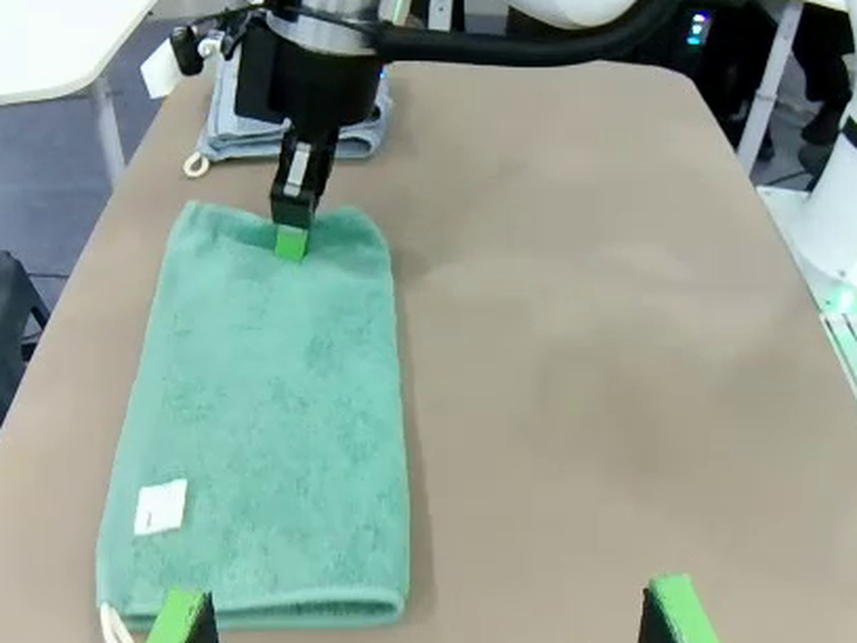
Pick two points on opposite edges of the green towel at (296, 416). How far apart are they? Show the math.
Real span: about 17.1 cm
Edge pixels: (127, 416), (402, 416)
Span in the image = 402 - 127 = 275 px
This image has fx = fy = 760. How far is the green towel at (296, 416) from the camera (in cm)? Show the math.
Depth = focal length * real span / span in the image = 760 * 17.1 / 275 = 47.3 cm
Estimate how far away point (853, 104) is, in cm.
69.7
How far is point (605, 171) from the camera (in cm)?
67.9
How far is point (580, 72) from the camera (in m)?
0.816
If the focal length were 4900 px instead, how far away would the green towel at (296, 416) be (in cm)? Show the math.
Depth = focal length * real span / span in the image = 4900 * 17.1 / 275 = 304.7 cm
